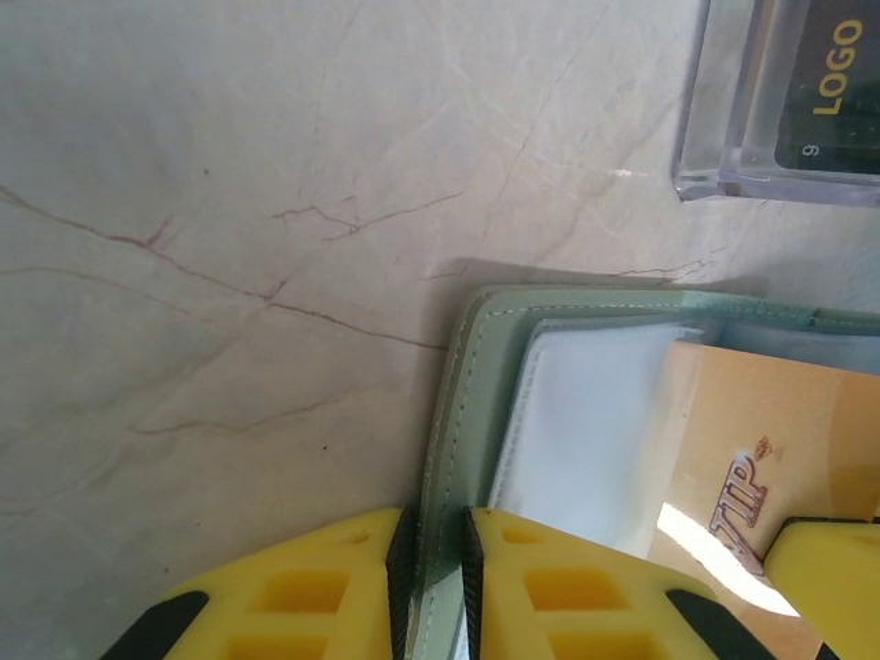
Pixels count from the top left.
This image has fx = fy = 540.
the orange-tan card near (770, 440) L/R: right
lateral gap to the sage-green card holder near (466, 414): right 0.2 inches
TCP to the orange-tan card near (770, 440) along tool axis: 1.0 inches
